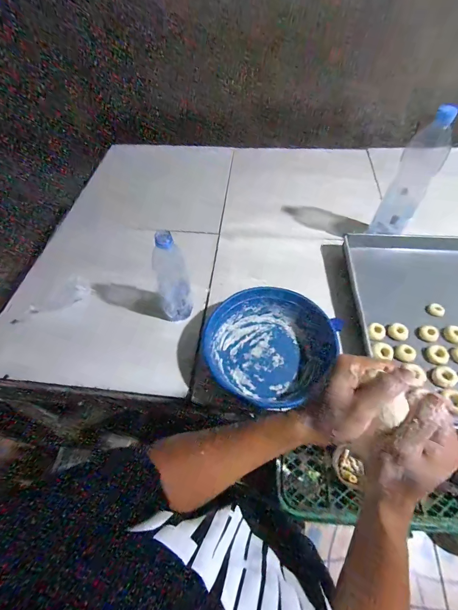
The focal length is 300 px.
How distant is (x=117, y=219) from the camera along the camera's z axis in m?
0.838

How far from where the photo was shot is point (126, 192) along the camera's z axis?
32.01 inches

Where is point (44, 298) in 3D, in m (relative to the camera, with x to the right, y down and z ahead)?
(-0.460, -0.015, 0.748)

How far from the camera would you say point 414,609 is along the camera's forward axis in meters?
1.143

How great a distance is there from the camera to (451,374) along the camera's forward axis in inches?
24.51

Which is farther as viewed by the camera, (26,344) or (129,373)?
(129,373)

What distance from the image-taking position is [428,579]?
1.170m

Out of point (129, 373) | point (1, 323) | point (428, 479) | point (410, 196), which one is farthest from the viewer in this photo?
point (129, 373)

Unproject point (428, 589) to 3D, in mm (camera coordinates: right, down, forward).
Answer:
(769, 1101, 1158)

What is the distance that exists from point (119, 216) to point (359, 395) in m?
0.775

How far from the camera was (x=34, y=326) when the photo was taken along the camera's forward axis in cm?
74.6

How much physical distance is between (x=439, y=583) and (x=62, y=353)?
5.268ft

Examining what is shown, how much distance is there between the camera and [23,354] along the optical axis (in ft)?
2.433

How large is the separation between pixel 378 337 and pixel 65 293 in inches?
30.87

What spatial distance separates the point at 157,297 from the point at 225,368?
0.368 meters

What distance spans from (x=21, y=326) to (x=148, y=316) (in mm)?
316

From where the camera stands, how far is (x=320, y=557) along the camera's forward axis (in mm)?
352

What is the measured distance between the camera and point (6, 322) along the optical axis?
0.698m

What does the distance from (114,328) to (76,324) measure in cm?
10.1

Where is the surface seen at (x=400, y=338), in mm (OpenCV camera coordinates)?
(388, 75, 677)

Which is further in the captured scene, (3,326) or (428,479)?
(3,326)

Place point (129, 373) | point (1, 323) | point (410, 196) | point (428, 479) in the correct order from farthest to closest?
1. point (129, 373)
2. point (410, 196)
3. point (1, 323)
4. point (428, 479)

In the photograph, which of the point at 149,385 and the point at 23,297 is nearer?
the point at 23,297
